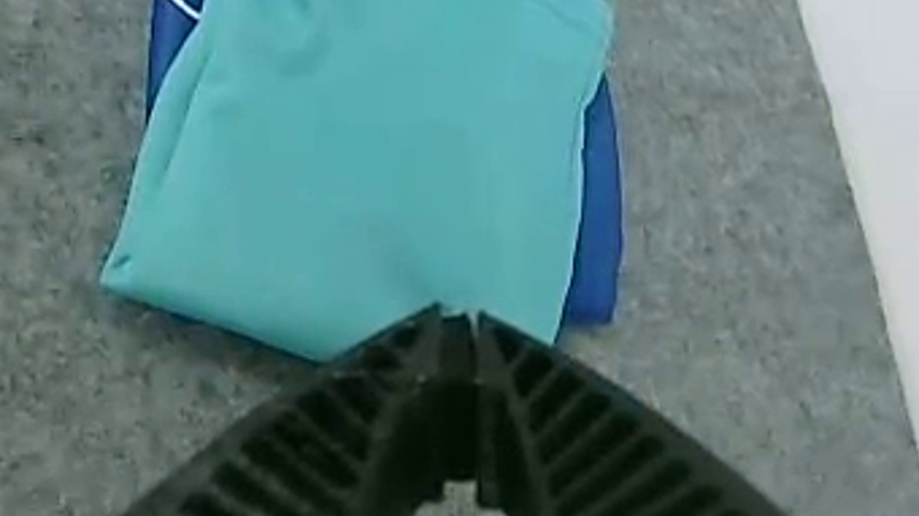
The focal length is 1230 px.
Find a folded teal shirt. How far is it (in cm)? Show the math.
Position in the image: (371, 101)
Edge pixels: (187, 44), (578, 176)
Apparent size = √((578 - 187)² + (176 - 44)²) = 413 px
Real size ≈ 13.8 cm
Depth = focal length · real size / apparent size = 1230 · 13.8 / 413 = 41.1 cm
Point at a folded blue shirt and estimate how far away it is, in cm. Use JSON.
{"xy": [593, 185], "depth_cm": 46.3}
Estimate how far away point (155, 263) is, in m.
0.335
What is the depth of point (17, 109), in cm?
34.9
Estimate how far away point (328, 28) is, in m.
0.381
